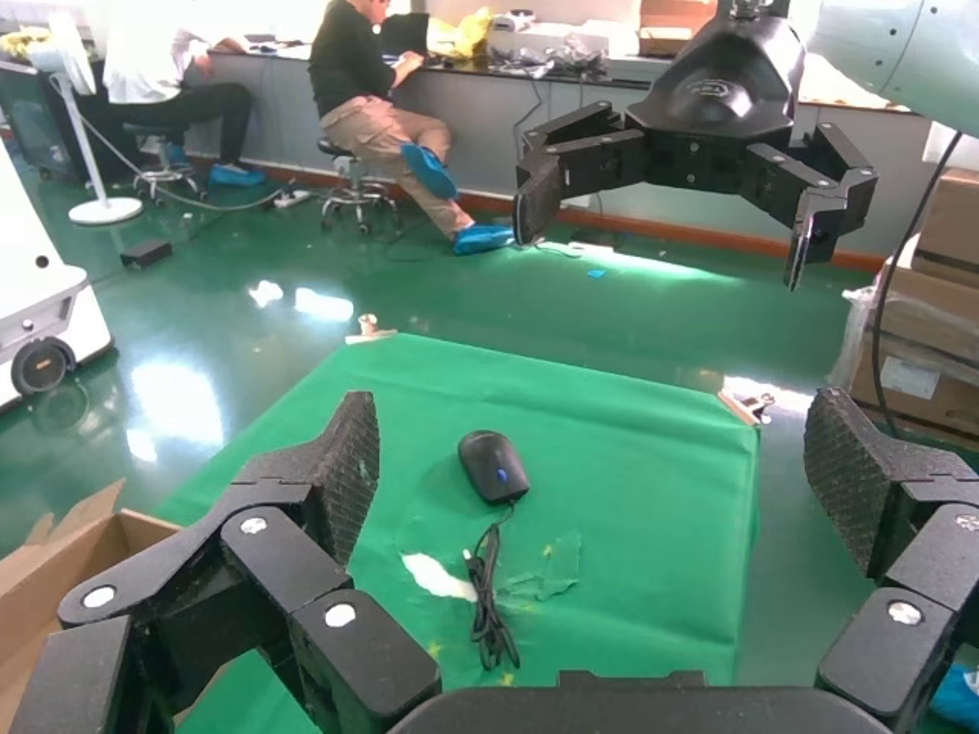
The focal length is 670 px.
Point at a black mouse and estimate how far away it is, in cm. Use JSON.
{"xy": [491, 462], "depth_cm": 69.2}
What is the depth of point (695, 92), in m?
0.333
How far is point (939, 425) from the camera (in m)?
1.843
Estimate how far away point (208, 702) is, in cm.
50.9
